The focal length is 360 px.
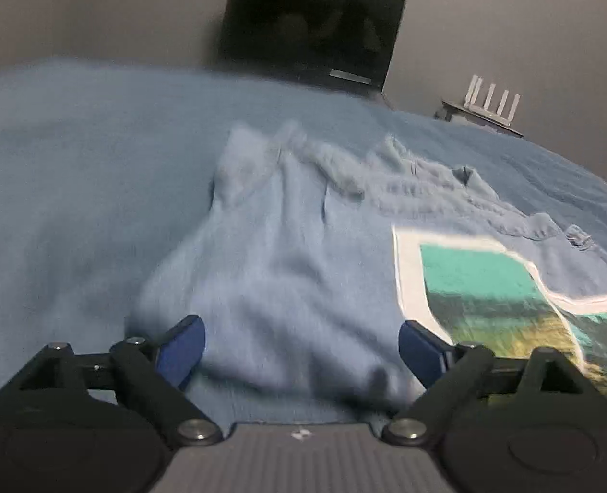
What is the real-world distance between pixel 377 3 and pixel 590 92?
53.79 inches

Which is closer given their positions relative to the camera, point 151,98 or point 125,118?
point 125,118

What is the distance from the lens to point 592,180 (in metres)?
0.660

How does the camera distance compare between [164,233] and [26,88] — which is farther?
[26,88]

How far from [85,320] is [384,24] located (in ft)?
5.218

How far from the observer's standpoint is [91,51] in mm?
1433

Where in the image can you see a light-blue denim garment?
(292, 264)

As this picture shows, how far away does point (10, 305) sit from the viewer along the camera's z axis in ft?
0.446

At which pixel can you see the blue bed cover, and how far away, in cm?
[33,188], 21.8 cm

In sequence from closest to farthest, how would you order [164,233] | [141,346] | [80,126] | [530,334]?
[141,346] < [530,334] < [164,233] < [80,126]

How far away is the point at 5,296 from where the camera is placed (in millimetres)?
138

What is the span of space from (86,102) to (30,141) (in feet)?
0.546

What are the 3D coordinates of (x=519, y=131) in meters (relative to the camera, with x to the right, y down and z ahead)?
(1.160, -0.607, 1.593)

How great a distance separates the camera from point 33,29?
3.759 ft

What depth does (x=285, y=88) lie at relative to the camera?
2.286 ft

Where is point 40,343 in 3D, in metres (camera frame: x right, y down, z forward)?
(-0.122, 0.046, 0.129)

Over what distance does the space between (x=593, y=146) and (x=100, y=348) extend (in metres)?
2.429

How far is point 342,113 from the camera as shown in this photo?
0.612 m

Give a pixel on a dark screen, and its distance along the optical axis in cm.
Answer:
(312,34), 134.2 cm

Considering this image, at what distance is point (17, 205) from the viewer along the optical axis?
0.626 feet
